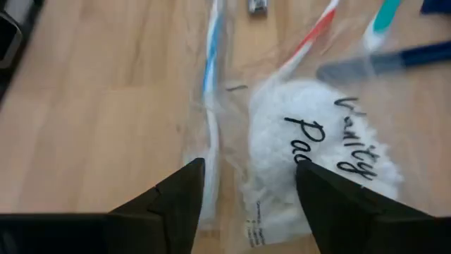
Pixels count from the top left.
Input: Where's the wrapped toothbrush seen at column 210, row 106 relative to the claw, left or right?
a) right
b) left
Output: b
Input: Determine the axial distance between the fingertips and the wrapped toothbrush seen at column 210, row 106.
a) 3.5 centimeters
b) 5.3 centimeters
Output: b
